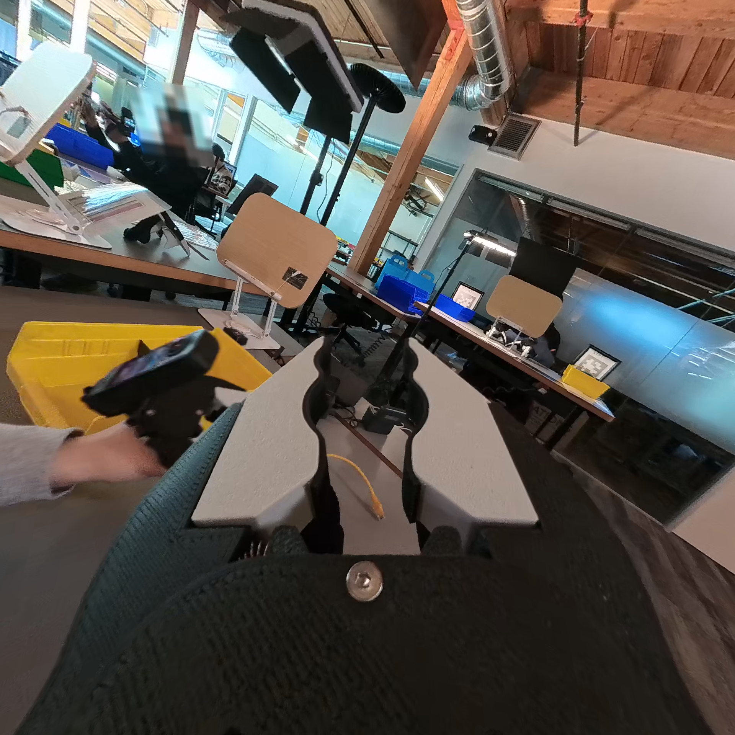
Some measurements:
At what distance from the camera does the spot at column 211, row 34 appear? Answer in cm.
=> 492 cm
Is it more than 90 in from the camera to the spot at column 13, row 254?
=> no
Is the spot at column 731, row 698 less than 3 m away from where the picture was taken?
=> yes
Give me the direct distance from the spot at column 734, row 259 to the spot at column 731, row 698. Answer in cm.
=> 325 cm
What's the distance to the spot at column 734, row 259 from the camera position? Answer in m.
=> 2.76 m
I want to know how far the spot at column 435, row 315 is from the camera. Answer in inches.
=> 75 in
